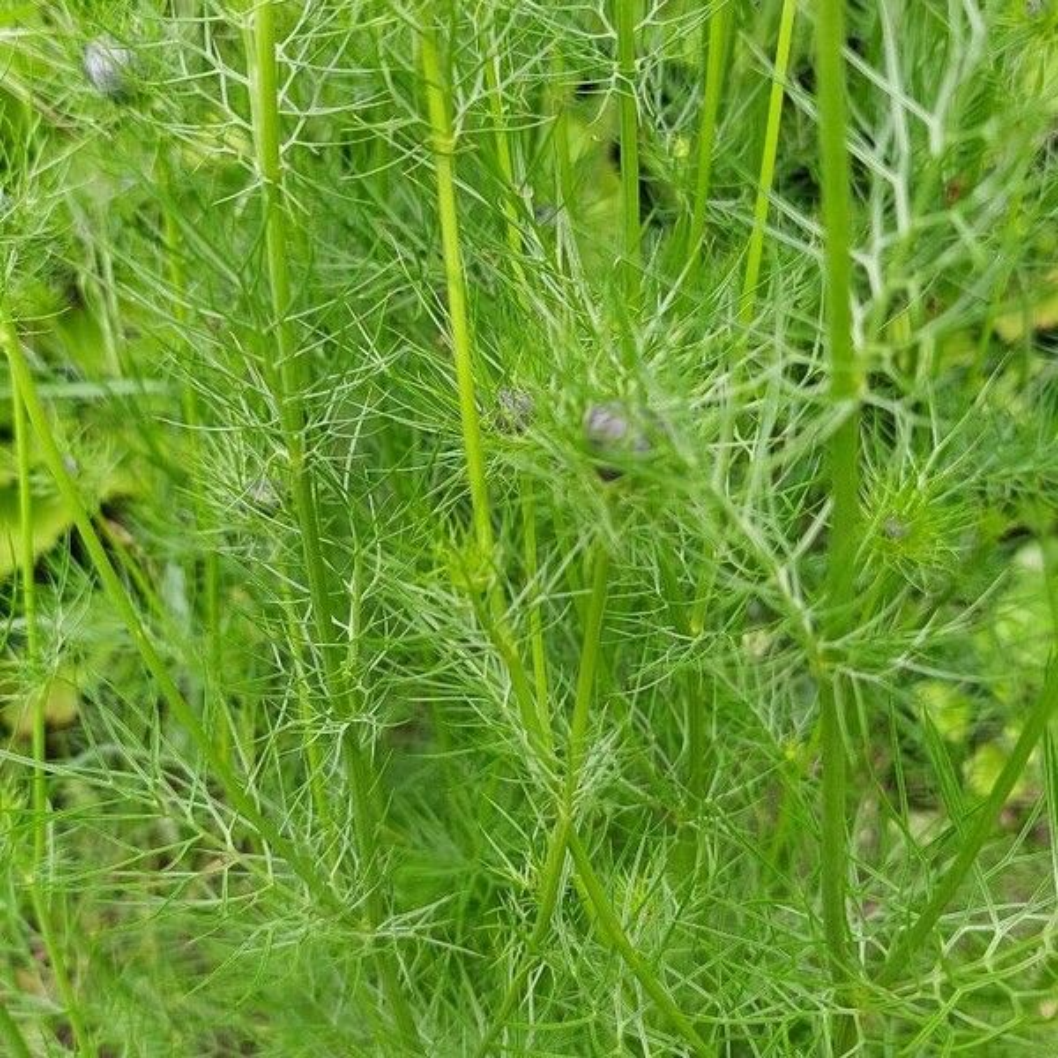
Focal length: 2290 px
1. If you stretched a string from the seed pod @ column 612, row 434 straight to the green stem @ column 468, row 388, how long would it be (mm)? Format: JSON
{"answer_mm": 49}
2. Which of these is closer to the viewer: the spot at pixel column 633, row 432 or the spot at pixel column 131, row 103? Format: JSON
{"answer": "spot at pixel column 633, row 432"}
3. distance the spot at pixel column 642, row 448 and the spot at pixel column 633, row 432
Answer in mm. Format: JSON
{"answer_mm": 4}
